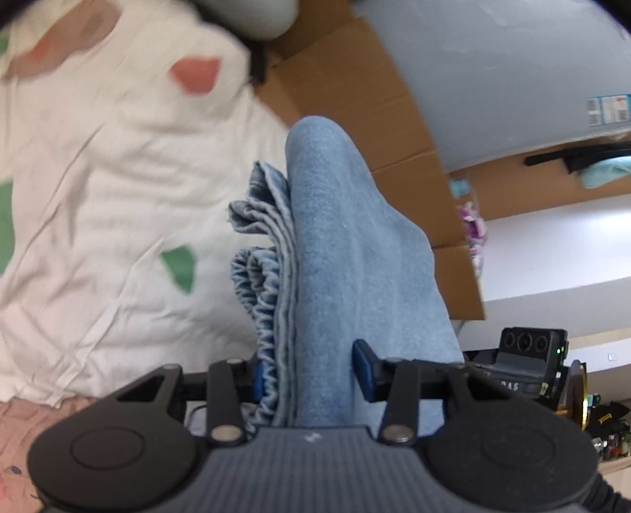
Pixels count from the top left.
How far into the scene is pixel (164, 322), counting from the camera, in centimeters? A rough figure will do. 25 cm.
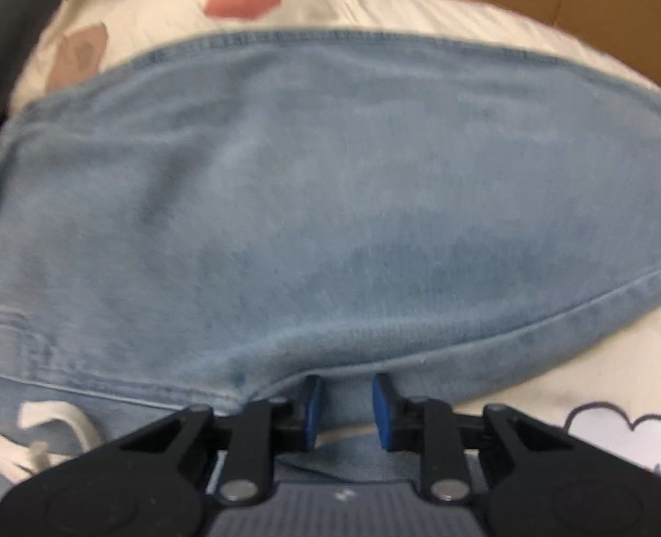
How far into the scene is pixel (131, 197), counting from the camera, in centimeters? A rough figure will do. 19 cm.
